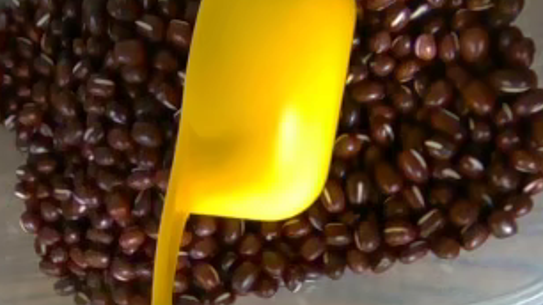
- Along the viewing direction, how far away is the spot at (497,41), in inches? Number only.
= 5.8
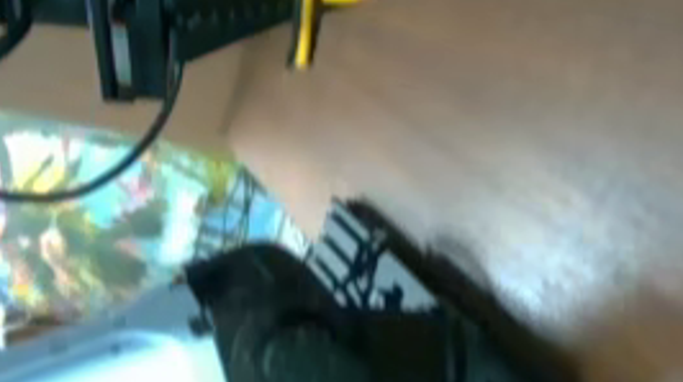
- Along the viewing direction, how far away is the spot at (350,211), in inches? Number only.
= 24.9
